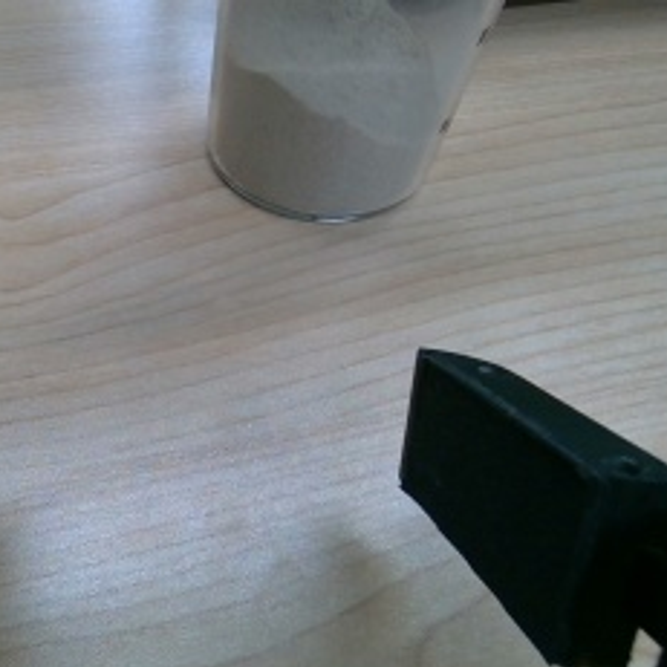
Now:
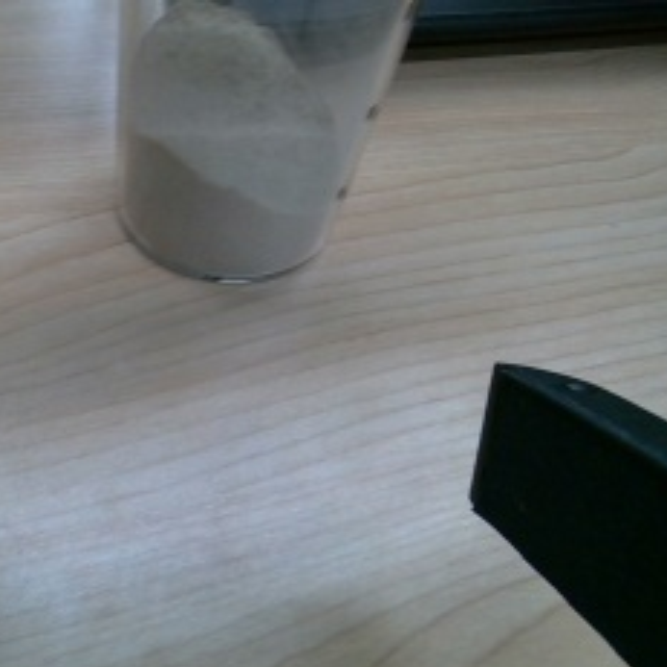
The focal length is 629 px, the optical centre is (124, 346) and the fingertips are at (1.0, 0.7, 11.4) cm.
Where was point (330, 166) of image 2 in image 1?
[430, 101]
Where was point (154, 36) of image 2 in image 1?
out of view
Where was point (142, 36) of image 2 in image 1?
out of view
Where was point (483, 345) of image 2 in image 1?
[595, 276]
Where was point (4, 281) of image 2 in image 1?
[104, 224]
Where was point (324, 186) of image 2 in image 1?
[424, 122]
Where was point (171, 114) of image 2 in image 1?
[270, 51]
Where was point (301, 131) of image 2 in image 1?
[399, 68]
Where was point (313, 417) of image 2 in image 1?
[417, 347]
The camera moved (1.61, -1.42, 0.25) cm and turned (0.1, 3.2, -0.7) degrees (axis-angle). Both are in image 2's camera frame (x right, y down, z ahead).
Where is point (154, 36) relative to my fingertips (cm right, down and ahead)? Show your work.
Match in image 1: out of view, so can't triangulate
Depth ≈ 12.3 cm
Right of the camera = (x − centre x) × depth / focal length = (154 − 124) × 12.3 / 629 = 0.6 cm
Down from the camera = (y − centre y) × depth / focal length = (36 − 346) × 12.3 / 629 = -6.1 cm
From the fingertips = (right, down, depth) − fingertips = (0.6, -6.1, 12.3) − (1.0, 0.7, 11.4) = (-0.4, -6.8, 0.9) cm
Between the fingers? no
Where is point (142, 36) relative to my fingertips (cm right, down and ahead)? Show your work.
Match in image 1: out of view, so can't triangulate
Depth ≈ 12.5 cm
Right of the camera = (x − centre x) × depth / focal length = (142 − 124) × 12.5 / 629 = 0.4 cm
Down from the camera = (y − centre y) × depth / focal length = (36 − 346) × 12.5 / 629 = -6.2 cm
From the fingertips = (right, down, depth) − fingertips = (0.4, -6.2, 12.5) − (1.0, 0.7, 11.4) = (-0.6, -6.9, 1.1) cm
Between the fingers? no
